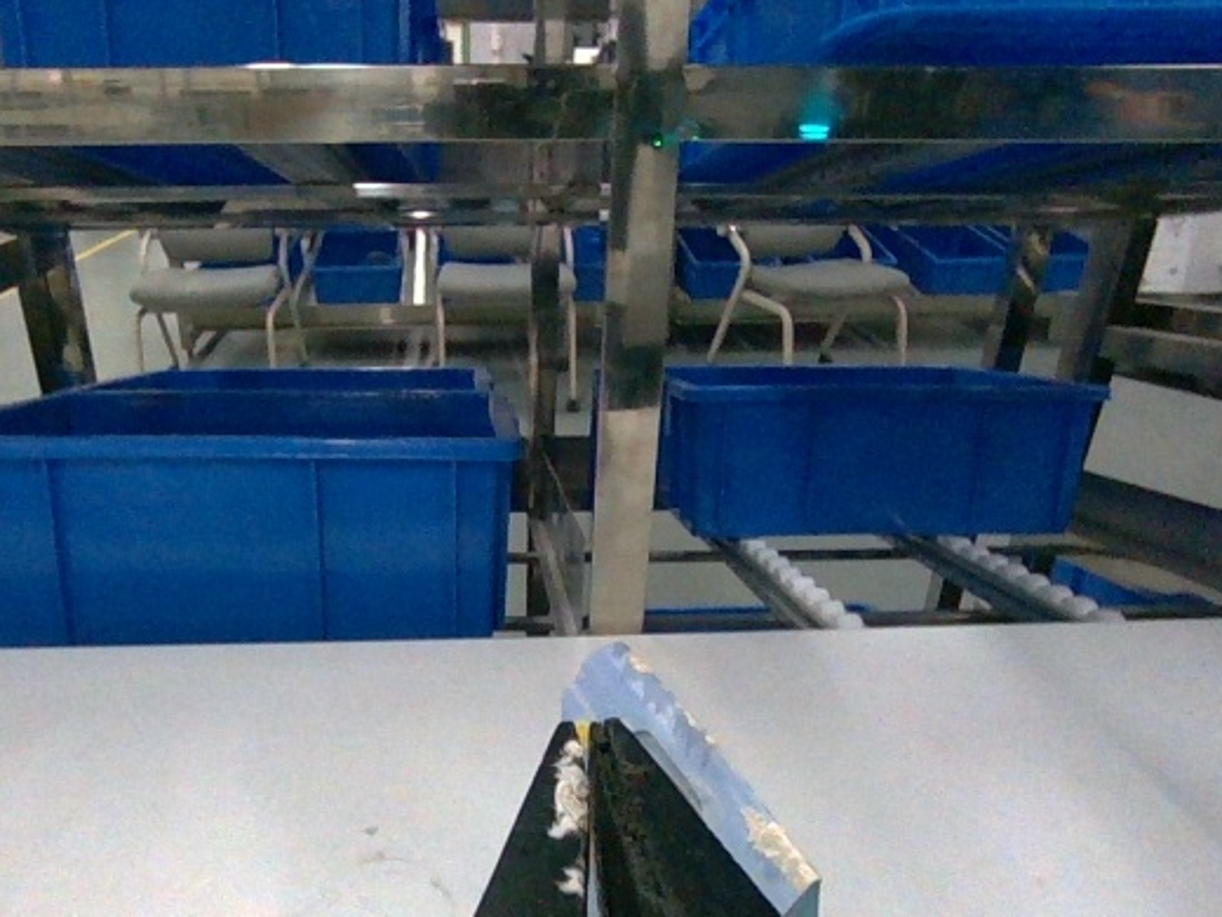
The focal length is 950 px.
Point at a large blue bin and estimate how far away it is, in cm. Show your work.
Location: (786, 450)
Edges: (670, 452), (1084, 452)
Size in the image = 1084 - 670 = 414 px
Real size ≈ 46.1 cm
Distance from the camera = focal length × real size / size in the image = 950 × 46.1 / 414 = 105.8 cm
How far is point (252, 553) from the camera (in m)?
0.699
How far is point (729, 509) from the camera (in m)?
1.095
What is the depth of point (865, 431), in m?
1.057
